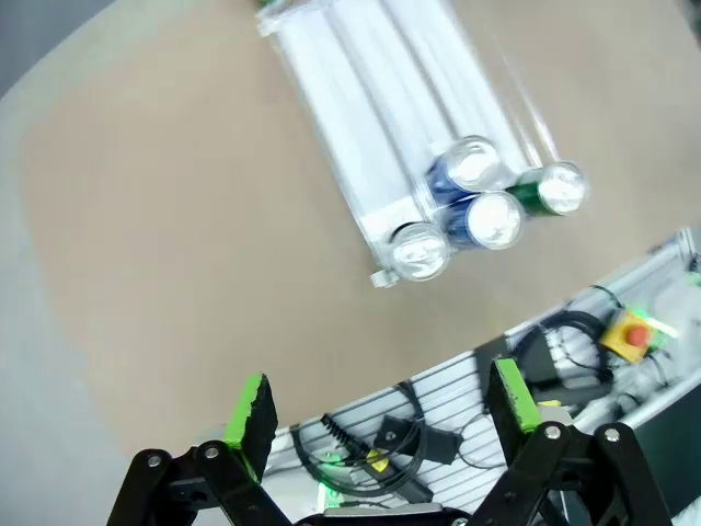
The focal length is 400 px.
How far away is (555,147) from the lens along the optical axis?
458 mm

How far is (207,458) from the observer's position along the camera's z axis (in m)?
0.094

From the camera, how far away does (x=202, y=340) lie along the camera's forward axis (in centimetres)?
49.8

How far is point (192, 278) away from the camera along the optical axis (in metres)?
0.491

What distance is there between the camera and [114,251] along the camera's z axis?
1.612 ft

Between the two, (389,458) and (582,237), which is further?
(389,458)

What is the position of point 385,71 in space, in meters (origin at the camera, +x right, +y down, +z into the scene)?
(0.043, -0.245, 0.453)

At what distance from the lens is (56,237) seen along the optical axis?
19.43 inches

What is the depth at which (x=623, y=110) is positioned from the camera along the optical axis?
44.7cm

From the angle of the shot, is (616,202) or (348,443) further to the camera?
(348,443)

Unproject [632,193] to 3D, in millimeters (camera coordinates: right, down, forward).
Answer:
(404, -107, 460)

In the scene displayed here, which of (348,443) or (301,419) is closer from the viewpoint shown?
(301,419)

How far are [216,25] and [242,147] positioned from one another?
190 mm

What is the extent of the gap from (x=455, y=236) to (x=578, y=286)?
0.722 feet

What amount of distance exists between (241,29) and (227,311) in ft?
1.252

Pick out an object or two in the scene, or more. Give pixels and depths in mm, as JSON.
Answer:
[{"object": "red stop button", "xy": [635, 334], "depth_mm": 528}, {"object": "near-end cans", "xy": [493, 219], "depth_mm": 332}]

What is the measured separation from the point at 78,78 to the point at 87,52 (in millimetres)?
47

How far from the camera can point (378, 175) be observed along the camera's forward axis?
0.465m
